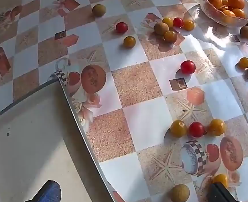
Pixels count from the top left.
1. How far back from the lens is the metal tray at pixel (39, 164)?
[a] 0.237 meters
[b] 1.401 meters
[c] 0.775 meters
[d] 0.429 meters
[a] 0.237 meters
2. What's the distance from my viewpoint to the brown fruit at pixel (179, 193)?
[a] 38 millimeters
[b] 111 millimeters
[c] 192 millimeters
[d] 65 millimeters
[c] 192 millimeters
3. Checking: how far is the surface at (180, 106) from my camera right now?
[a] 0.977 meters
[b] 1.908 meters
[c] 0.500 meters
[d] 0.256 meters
[d] 0.256 meters
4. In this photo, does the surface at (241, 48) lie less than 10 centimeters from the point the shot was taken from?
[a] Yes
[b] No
[b] No
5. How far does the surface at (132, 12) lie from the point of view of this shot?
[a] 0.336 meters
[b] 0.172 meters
[a] 0.336 meters
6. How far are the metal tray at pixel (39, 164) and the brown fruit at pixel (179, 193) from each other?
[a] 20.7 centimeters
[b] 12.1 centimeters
[a] 20.7 centimeters
